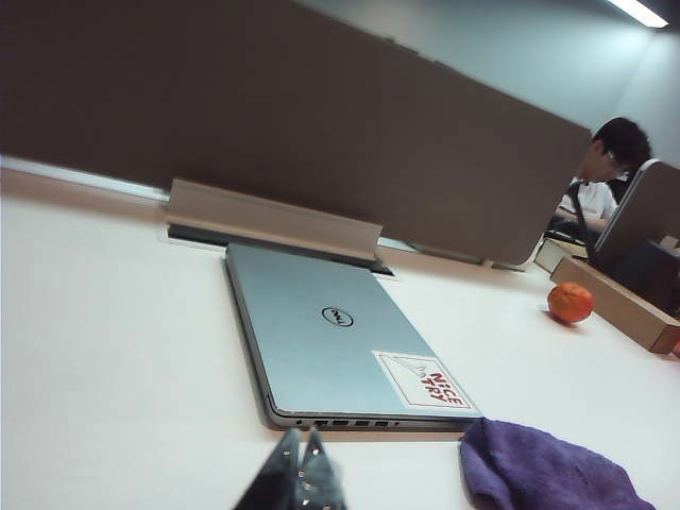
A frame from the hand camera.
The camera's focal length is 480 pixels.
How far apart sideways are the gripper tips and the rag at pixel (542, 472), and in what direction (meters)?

right: 0.174 m

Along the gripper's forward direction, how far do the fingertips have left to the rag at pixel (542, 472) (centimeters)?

21.4 cm

